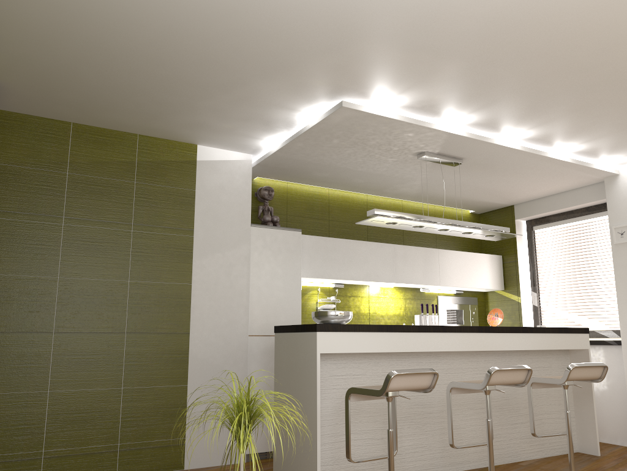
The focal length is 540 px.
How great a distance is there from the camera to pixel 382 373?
4.11 meters

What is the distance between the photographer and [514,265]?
6665mm

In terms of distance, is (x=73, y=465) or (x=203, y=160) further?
(x=203, y=160)

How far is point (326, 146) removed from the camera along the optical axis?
4703mm

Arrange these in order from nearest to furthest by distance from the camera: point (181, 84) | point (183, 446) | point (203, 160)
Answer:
1. point (181, 84)
2. point (183, 446)
3. point (203, 160)

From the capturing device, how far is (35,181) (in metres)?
4.18

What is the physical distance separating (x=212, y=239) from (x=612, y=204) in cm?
402

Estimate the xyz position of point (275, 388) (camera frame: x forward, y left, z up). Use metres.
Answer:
(4.12, 0.29, -1.16)

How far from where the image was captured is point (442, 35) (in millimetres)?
3145

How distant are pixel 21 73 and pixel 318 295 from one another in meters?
3.43

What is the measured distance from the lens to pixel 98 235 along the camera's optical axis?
434 cm

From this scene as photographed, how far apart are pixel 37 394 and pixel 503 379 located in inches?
130

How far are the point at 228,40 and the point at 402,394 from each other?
2.81 m

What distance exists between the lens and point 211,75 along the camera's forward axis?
11.8 ft

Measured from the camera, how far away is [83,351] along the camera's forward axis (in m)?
4.15

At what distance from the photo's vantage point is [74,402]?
4.06 metres

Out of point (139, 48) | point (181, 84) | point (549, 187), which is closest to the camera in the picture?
point (139, 48)

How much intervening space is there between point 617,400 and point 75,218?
17.5 ft

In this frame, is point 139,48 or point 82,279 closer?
point 139,48

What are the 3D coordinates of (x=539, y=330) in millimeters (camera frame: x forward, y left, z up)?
(4744, -1971, -826)

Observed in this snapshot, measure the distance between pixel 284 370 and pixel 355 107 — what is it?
1998mm

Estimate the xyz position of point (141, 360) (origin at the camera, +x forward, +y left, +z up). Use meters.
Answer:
(4.35, 1.38, -1.00)

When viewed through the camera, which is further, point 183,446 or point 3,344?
point 183,446
